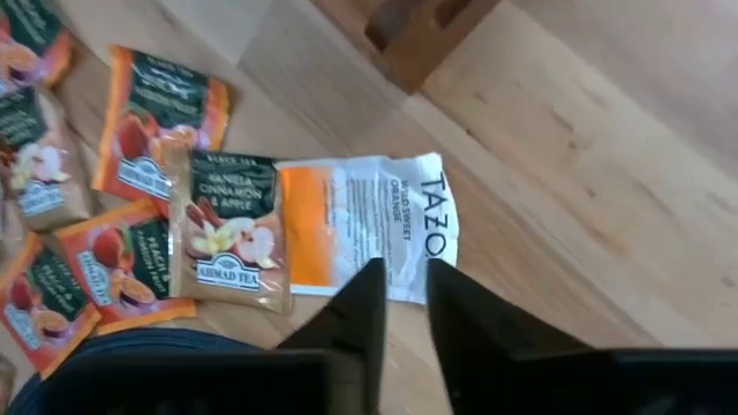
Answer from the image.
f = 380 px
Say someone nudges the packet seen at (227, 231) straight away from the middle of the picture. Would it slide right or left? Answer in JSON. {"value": "left"}
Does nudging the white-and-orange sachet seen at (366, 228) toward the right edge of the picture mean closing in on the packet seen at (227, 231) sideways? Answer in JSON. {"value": "no"}
